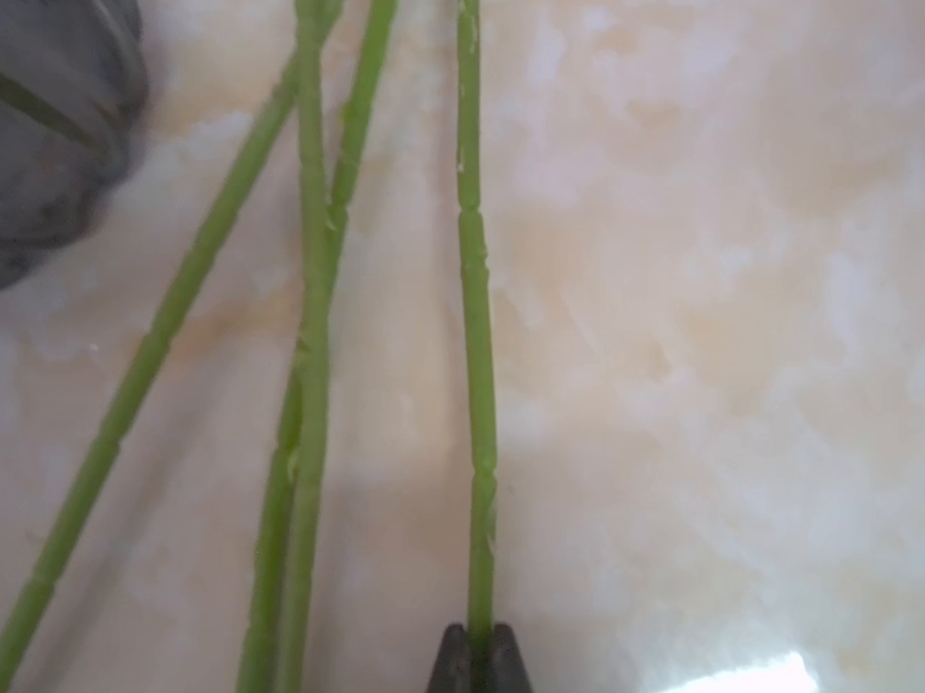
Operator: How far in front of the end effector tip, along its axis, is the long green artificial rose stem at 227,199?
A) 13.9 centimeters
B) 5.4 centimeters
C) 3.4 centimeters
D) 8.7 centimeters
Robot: B
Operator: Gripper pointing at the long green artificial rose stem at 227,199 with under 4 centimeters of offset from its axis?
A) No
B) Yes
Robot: A
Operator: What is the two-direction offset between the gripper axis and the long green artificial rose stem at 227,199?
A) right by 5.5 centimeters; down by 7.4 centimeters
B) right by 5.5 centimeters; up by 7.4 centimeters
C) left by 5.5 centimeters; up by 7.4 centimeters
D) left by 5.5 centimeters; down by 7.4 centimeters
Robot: C
